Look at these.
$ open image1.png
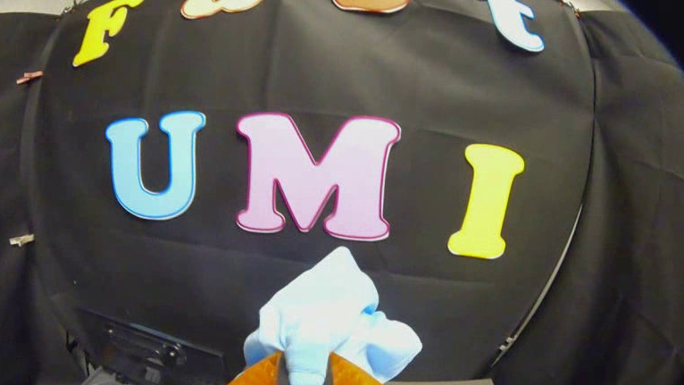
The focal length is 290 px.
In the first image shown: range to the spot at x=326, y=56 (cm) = 60
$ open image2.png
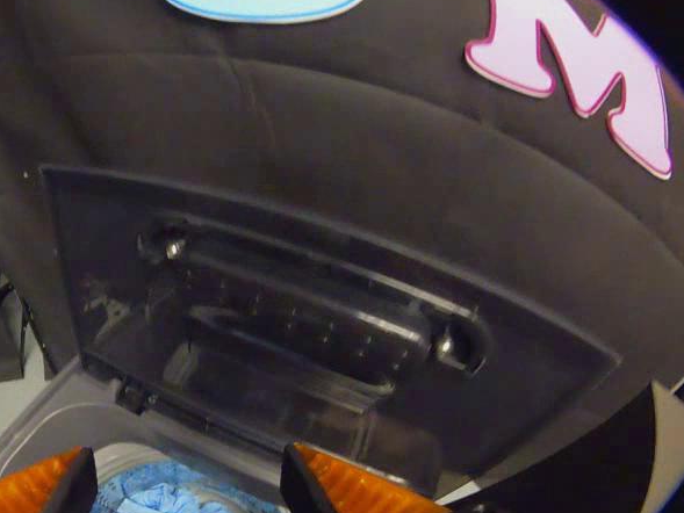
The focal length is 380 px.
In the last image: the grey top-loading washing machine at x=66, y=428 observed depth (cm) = 23
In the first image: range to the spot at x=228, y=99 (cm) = 62
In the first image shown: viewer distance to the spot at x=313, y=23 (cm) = 59
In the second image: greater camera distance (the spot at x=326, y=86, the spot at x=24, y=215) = spot at x=24, y=215
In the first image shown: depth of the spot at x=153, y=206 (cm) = 65
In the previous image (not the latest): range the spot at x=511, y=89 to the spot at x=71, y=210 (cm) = 133
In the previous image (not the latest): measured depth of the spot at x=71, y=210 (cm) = 65
